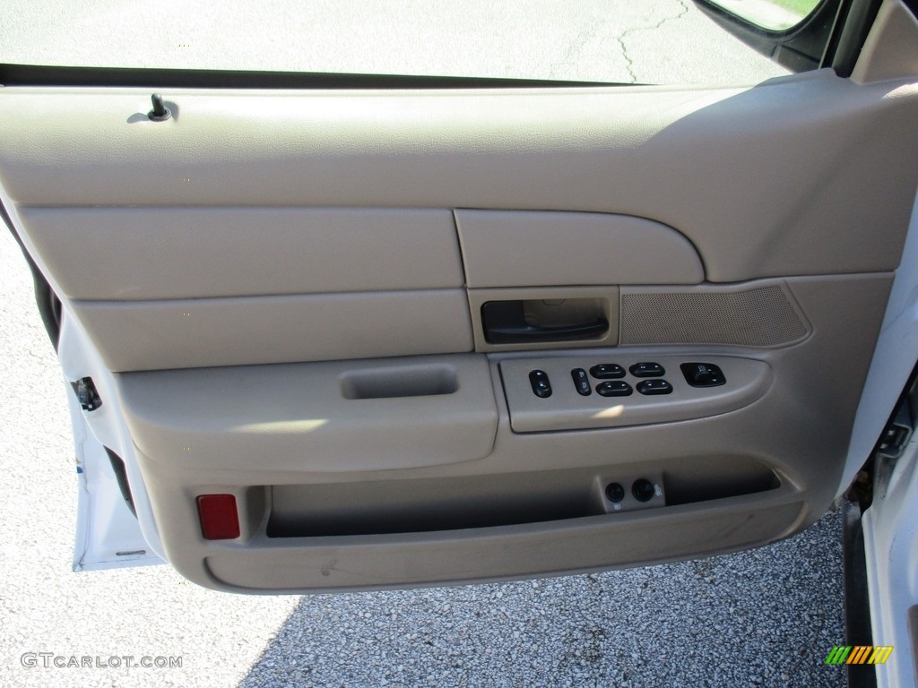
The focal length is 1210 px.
Of the interior trim panel seen at (242, 252) and the interior door handle seen at (525, 333), the bigger one in real life is the interior trim panel.
